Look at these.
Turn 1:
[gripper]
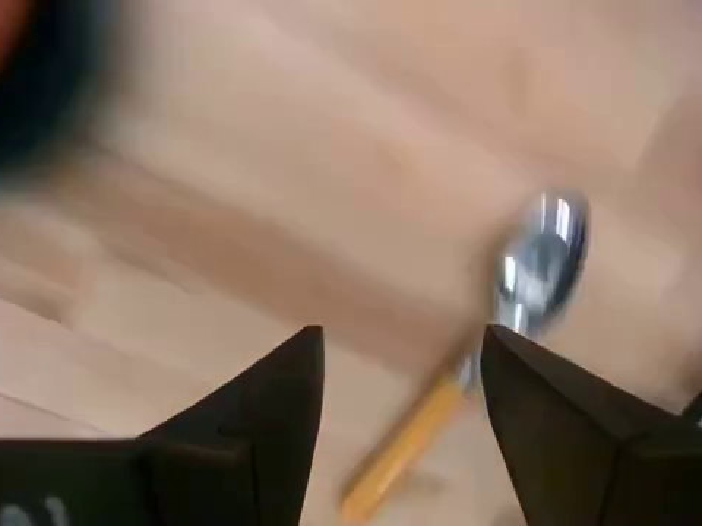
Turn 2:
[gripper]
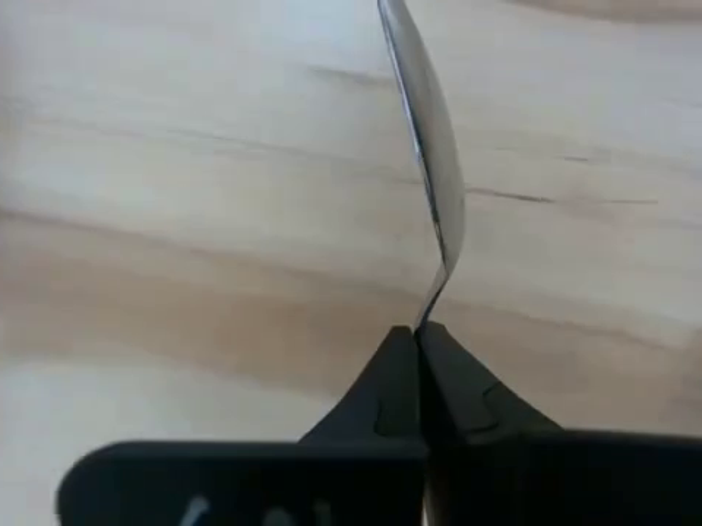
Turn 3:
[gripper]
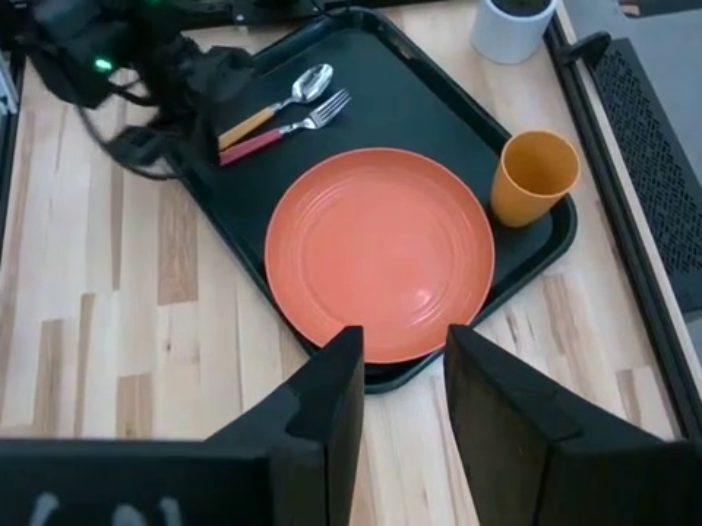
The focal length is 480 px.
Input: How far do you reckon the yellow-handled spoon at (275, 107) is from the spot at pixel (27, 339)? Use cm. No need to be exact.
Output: 41
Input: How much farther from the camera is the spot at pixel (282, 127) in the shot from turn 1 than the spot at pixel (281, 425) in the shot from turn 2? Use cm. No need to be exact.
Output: 5
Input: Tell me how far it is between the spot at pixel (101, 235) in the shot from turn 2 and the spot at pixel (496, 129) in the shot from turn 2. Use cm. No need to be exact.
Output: 12
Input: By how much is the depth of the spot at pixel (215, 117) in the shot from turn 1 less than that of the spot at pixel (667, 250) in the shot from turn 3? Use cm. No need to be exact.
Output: 65
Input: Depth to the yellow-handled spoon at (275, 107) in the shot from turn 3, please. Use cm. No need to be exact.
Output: 63
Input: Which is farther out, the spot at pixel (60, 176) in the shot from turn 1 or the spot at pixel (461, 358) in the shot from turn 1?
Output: spot at pixel (461, 358) in the shot from turn 1
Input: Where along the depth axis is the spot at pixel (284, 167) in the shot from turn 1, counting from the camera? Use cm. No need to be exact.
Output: 20
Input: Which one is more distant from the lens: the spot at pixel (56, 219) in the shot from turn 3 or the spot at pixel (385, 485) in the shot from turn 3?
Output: spot at pixel (56, 219) in the shot from turn 3
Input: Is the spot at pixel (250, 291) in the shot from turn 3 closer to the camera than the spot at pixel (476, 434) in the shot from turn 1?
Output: No.
